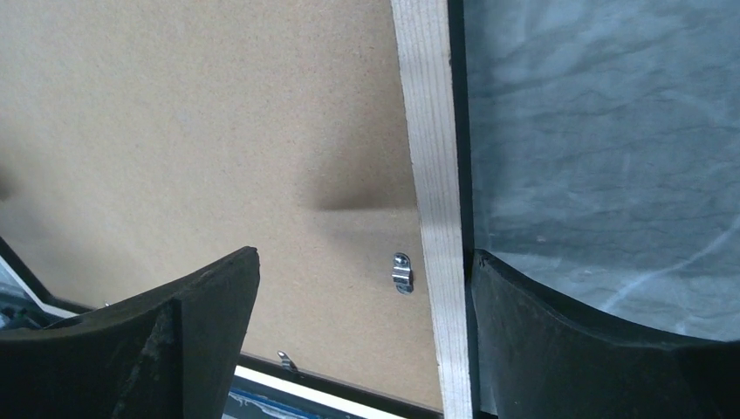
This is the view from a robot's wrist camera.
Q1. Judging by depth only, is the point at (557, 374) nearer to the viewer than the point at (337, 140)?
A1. yep

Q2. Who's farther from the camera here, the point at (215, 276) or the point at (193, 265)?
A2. The point at (193, 265), I'd say.

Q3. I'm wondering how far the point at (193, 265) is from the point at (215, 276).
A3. About 6.3 inches.

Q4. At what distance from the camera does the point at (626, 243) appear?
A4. It's 5.2 inches away.

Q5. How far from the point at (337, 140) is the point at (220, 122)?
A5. They're about 2.4 inches apart.

